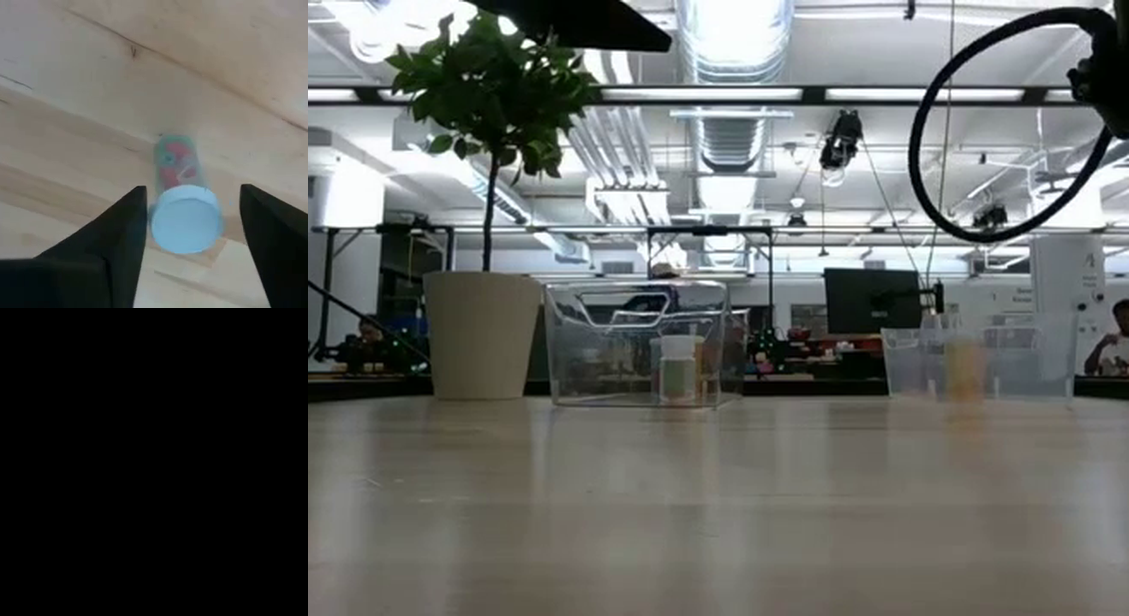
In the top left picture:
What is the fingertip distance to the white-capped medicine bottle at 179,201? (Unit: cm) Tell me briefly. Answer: The white-capped medicine bottle at 179,201 is 1.8cm away.
